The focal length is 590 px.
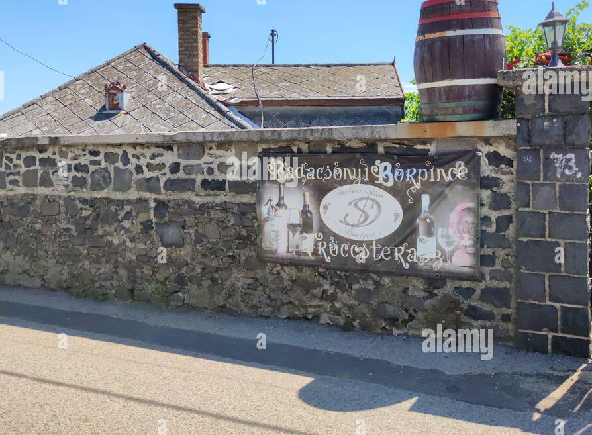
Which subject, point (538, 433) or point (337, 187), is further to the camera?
point (337, 187)

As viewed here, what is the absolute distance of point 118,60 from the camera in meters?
12.7

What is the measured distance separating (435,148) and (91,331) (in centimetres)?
373

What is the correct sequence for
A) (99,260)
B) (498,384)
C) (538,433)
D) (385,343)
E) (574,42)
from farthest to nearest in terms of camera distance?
(574,42) > (99,260) > (385,343) > (498,384) > (538,433)

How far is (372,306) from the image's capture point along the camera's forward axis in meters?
5.63

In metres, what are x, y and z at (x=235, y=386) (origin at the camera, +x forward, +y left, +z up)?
(4.33, 0.45, -1.25)

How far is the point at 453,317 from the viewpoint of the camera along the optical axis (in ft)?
17.5

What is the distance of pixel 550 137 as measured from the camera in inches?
193

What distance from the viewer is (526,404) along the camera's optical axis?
4105mm

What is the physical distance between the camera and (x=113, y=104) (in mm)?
10883

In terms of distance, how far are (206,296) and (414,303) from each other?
222 cm

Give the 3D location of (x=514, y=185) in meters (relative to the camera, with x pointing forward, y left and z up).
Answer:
(5.10, -1.86, 0.28)

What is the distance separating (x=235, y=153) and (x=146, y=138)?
1.11 meters

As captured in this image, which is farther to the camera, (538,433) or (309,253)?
(309,253)

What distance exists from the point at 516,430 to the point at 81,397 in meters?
2.87

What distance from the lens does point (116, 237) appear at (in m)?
6.74

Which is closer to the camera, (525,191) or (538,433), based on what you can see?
(538,433)

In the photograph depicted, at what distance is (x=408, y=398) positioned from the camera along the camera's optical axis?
4217 millimetres

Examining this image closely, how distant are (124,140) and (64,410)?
3485 mm

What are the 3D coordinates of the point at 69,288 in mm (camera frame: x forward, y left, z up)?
(7043, 2770, -867)

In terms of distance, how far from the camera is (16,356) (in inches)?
193

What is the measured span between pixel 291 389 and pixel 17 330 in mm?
3092

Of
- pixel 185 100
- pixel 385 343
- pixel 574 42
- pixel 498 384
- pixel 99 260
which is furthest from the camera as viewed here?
pixel 185 100
